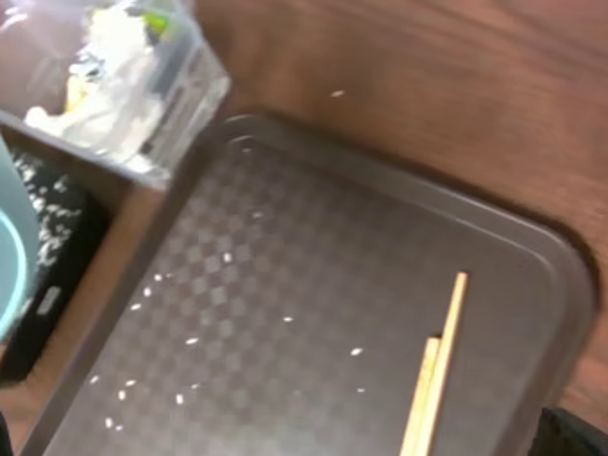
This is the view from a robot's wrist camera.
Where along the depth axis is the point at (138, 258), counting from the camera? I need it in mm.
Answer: 449 mm
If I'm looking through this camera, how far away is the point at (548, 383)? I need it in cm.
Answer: 33.9 cm
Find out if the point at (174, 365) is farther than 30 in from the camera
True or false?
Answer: false
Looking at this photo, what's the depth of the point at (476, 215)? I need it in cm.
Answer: 38.0 cm
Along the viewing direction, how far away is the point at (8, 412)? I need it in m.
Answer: 0.448 m
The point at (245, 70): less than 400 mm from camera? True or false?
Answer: false
